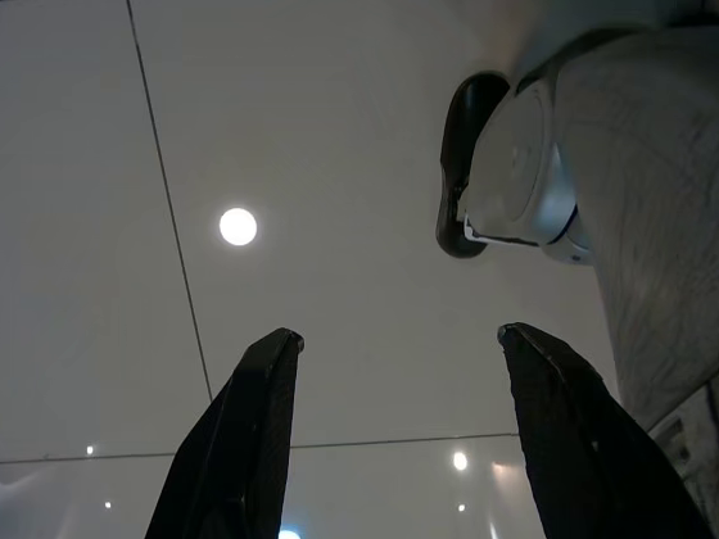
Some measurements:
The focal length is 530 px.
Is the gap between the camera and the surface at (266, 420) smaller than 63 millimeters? No
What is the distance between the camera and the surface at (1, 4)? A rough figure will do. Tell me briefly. Around 542 millimeters.
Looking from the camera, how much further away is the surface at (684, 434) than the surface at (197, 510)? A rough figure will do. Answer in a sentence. Depth difference is 38 millimeters.
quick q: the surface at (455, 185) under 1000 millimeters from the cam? Yes
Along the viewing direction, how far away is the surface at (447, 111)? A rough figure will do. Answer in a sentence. The depth is 576 millimeters.
